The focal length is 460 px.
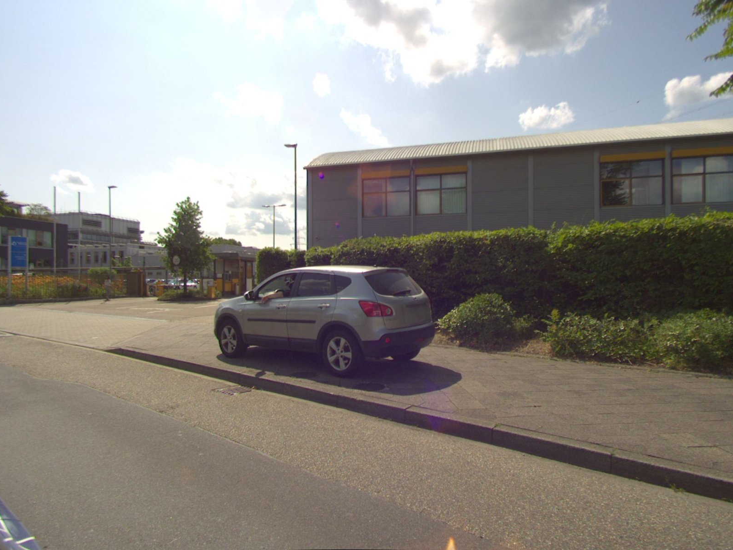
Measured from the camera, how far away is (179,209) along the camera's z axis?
31850 millimetres

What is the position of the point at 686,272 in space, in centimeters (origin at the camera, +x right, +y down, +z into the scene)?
(565, -4, 831)

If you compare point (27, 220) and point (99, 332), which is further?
point (27, 220)

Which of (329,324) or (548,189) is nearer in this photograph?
(329,324)

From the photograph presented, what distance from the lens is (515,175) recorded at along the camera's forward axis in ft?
70.8

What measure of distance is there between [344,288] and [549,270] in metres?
5.13

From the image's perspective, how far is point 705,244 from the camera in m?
7.97

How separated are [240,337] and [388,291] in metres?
2.95

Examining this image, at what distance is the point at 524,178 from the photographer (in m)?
21.5

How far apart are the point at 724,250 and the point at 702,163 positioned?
1548 centimetres

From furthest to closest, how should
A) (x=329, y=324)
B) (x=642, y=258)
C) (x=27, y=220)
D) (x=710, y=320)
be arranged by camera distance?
1. (x=27, y=220)
2. (x=642, y=258)
3. (x=710, y=320)
4. (x=329, y=324)

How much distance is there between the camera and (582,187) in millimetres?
20918

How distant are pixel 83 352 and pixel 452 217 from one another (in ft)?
55.2

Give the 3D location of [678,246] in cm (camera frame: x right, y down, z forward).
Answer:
(544, -48, 819)

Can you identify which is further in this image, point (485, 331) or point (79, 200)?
point (79, 200)

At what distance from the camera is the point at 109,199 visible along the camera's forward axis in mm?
34544

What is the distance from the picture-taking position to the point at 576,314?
8737mm

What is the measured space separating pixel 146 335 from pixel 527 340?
9.64 meters

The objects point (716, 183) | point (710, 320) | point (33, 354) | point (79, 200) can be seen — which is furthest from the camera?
point (79, 200)

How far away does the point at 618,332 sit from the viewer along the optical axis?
27.0ft

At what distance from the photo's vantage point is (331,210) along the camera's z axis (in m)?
23.9

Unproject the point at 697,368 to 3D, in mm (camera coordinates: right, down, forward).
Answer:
(4749, 1308, 6748)

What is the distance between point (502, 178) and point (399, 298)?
17.1 m
